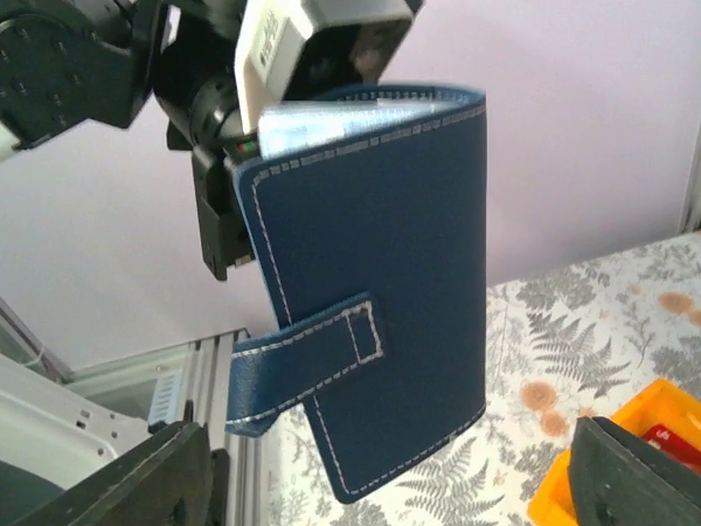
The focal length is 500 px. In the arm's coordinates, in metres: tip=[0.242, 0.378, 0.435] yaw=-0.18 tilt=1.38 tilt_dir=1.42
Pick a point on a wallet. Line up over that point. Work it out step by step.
Wallet: pixel (379, 275)
Going straight down, the gripper lands: below the picture
Error right in the picture ≈ -0.004 m
Error up in the picture ≈ 0.051 m
Picture right, in the arm's axes = (cos(yaw), sin(yaw)) = (cos(-0.18), sin(-0.18)) = (0.984, -0.179)
Picture up, in the arm's axes = (-sin(yaw), cos(yaw)) = (0.179, 0.984)
Move = error right · picture right + error up · picture up = -0.004 · (0.984, -0.179) + 0.051 · (0.179, 0.984) = (0.005, 0.051) m
New position = tip + move = (0.242, 0.378) + (0.005, 0.051) = (0.247, 0.429) m
Length of the move = √(0.005² + 0.051²) = 0.051 m
Already lined up (within 0.02 m)? 0.051 ≥ 0.02, so no
